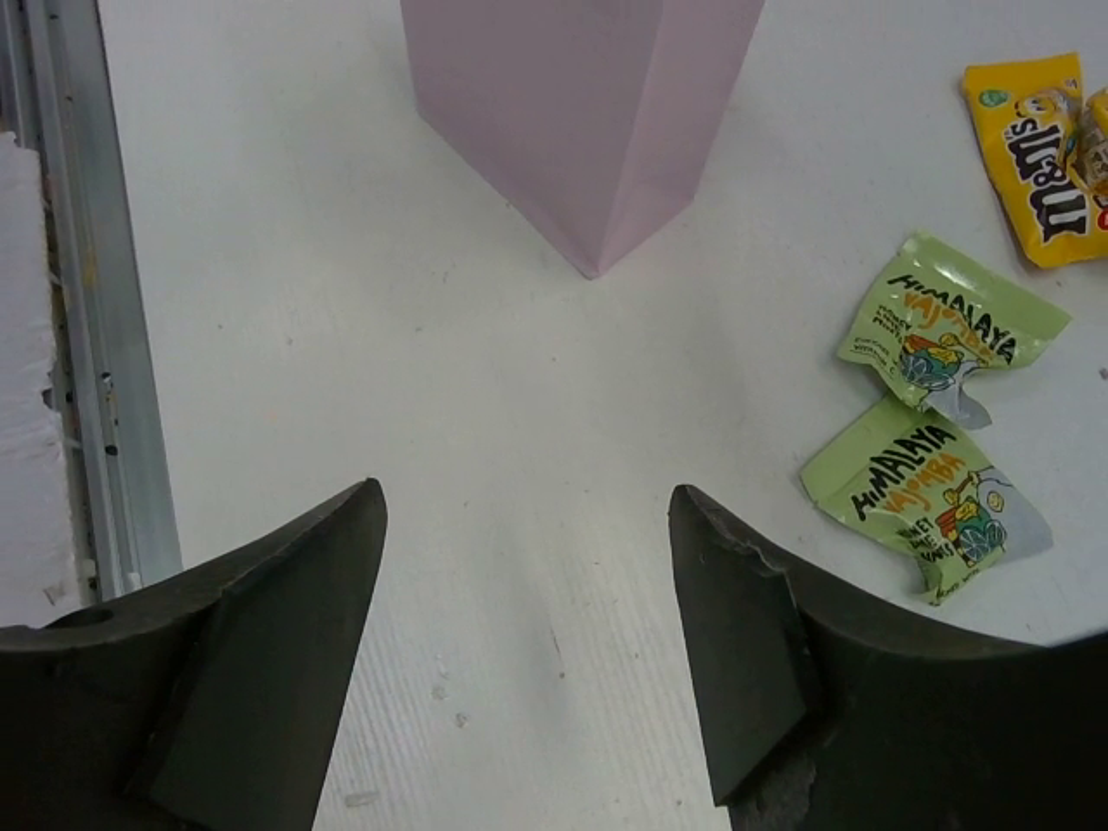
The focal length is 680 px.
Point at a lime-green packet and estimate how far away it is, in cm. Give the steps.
Position in the image: (937, 321)
Opposite edges: (870, 292), (1002, 367)
Apparent span = sqrt((1002 - 870)^2 + (367 - 292)^2) = 152 px
True span ≈ 7.6 cm
Depth = focal length * true span / apparent span = 680 * 7.6 / 152 = 34.0 cm
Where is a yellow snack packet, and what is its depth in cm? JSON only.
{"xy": [1025, 104], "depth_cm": 39.1}
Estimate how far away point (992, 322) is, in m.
0.357
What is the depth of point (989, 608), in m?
0.321
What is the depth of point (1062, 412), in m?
0.354
